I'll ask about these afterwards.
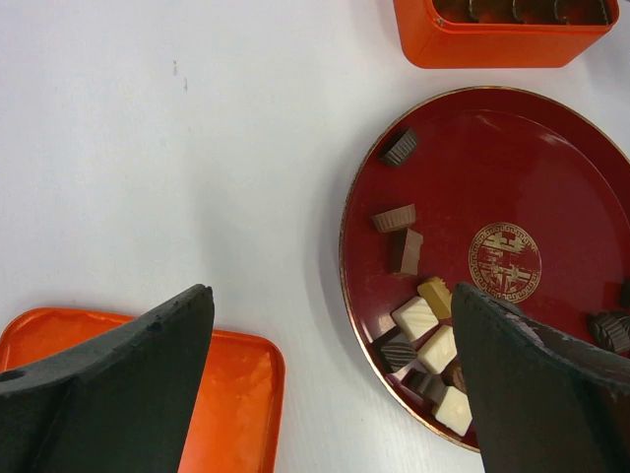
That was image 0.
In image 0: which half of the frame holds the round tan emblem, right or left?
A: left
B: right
B

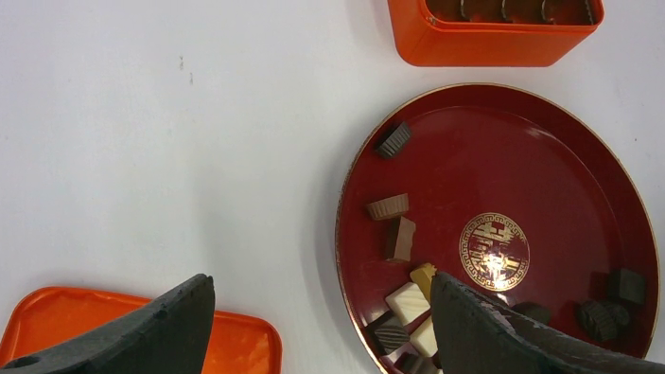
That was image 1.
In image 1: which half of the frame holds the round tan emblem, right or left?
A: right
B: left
A

